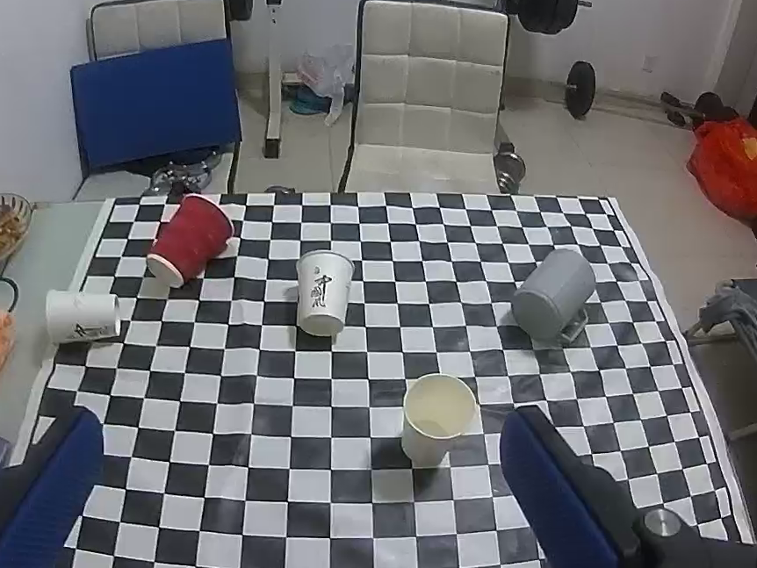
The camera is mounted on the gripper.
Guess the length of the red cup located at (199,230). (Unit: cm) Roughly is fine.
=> 13 centimetres
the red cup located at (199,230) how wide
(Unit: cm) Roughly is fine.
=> 8 centimetres
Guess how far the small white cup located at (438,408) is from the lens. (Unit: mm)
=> 512 millimetres
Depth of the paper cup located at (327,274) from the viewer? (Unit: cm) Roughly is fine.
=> 66 centimetres
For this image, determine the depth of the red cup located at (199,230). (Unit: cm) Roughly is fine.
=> 72 centimetres
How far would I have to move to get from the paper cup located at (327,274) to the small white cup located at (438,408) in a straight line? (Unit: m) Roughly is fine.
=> 0.22 metres
